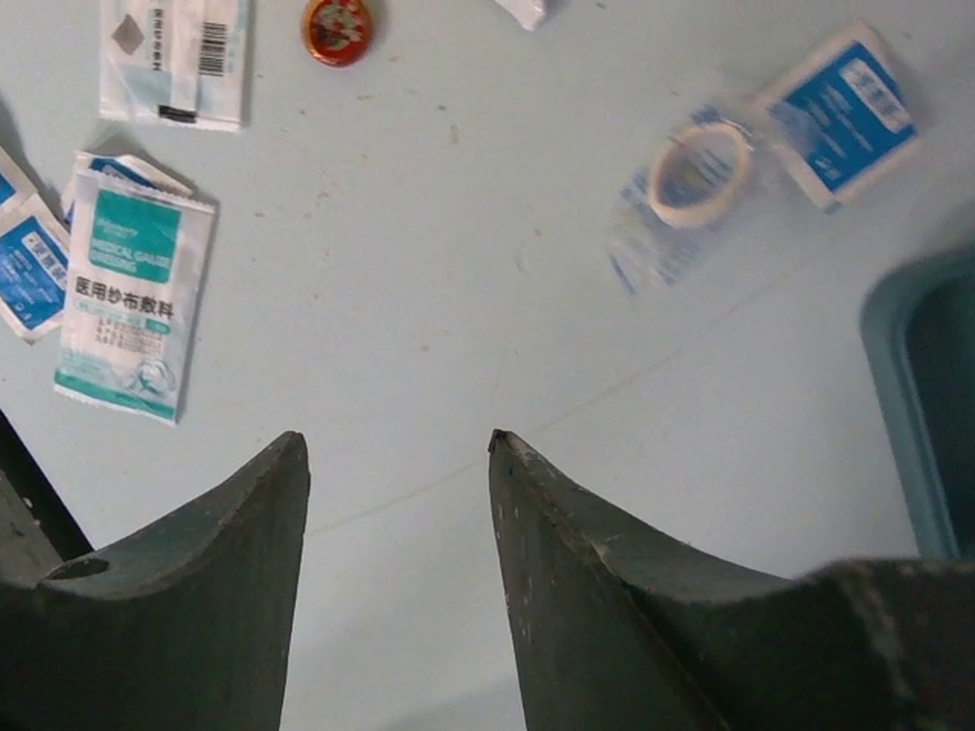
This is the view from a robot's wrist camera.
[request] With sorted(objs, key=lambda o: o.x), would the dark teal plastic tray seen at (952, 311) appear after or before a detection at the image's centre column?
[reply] after
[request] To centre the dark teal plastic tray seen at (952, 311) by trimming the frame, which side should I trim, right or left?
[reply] left
